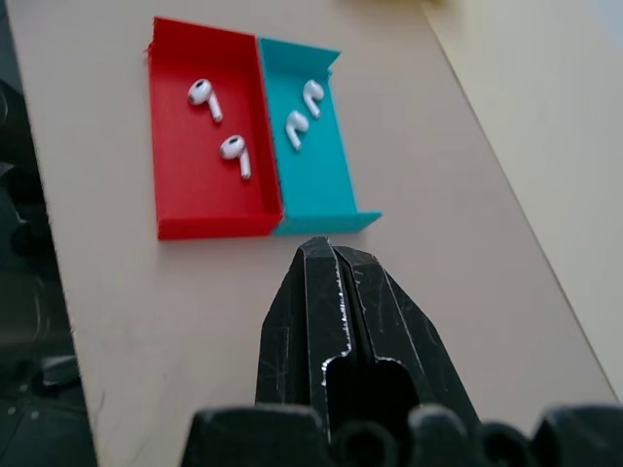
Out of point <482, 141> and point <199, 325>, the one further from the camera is point <482, 141>.
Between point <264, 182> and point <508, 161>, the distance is 10.5 in.
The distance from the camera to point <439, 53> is 16.4 in.
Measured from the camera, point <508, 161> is 15.4 in away.
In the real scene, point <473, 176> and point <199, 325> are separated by 11.1 in, point to point.
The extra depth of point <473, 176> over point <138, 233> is 5.1 in.
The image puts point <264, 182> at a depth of 10.5 in.
